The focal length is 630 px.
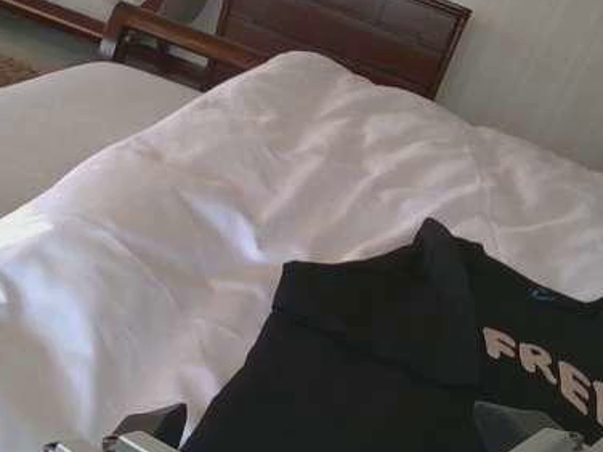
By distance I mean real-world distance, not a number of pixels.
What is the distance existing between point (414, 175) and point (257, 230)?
0.447 meters

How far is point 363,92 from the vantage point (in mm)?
1500

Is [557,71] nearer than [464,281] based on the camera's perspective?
No

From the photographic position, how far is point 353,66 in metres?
3.206

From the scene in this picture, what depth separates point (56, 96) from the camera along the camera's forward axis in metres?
1.330

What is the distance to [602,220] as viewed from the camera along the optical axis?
116.9 cm

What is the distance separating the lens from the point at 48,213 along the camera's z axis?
46.2 cm

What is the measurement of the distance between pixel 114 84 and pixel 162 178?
3.459 ft

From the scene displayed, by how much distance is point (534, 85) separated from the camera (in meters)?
3.584

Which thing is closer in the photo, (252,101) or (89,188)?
(89,188)

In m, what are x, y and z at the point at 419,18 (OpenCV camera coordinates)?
(0.562, -0.989, 3.101)

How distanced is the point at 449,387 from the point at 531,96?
3446 mm

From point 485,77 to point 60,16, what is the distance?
88.24 inches

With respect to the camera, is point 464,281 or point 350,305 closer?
point 350,305

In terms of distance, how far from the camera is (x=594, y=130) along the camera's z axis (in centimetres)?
362.0

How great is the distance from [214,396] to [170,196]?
23.2 centimetres

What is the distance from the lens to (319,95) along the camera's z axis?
1.338 metres

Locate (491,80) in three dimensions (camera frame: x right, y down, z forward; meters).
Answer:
(1.061, -0.807, 3.604)

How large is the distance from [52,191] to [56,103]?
858mm

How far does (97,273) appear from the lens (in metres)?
0.423

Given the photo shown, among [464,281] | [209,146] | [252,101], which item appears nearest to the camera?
[464,281]

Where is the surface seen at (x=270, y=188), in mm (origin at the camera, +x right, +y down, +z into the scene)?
(-36, -42, 727)

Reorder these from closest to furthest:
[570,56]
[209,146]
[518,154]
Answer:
[209,146]
[518,154]
[570,56]
